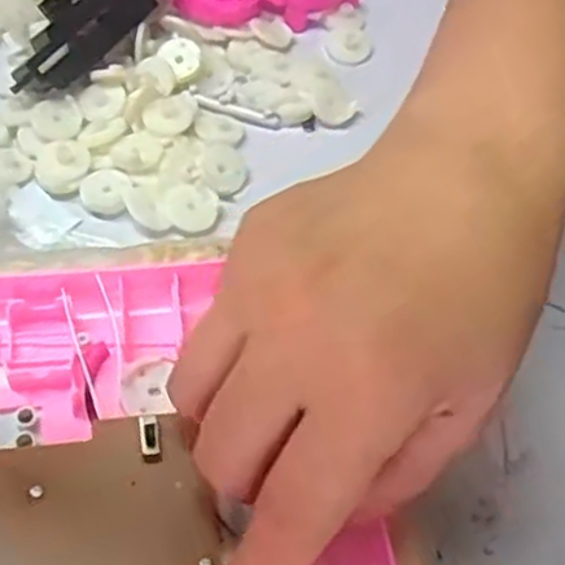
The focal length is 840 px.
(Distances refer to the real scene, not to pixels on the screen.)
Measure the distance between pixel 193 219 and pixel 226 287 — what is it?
124 millimetres

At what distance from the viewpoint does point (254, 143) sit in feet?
1.286

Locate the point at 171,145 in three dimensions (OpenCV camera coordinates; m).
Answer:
(-0.051, -0.063, 0.376)

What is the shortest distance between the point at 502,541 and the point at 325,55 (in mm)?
248

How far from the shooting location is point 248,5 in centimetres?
43.0

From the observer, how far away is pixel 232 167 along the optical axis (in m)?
0.375

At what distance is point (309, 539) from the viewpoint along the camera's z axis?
0.710ft

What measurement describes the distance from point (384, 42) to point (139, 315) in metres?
0.225

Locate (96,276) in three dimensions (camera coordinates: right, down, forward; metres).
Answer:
(-0.065, -0.003, 0.289)

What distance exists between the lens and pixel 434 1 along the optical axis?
0.459 meters

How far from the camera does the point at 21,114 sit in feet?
1.235

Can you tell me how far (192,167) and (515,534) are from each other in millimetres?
191

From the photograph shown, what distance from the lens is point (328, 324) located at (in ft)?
0.676

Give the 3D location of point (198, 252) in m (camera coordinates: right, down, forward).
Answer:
(-0.031, -0.012, 0.303)

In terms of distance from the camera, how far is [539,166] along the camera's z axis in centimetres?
23.8

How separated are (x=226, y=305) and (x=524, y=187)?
0.088 metres

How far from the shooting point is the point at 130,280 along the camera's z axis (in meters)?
0.292
